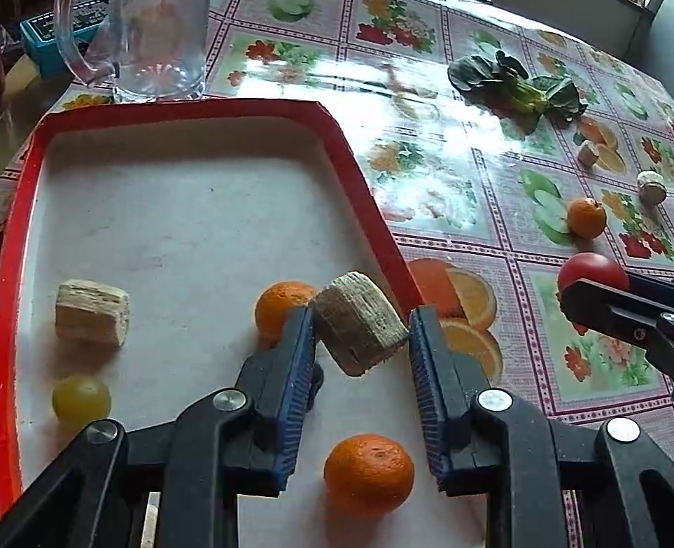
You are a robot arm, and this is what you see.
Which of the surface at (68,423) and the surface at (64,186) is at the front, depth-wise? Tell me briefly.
the surface at (68,423)

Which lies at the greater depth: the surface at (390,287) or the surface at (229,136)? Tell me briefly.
The surface at (229,136), by depth.

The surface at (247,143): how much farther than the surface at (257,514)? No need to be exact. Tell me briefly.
Roughly 0.12 m farther from the camera.

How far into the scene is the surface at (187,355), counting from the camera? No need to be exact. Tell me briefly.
Close to 0.20 m.

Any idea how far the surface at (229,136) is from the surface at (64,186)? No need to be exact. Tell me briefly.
Approximately 0.12 m.

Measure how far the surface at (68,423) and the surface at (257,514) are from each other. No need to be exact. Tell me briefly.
Just about 0.09 m.

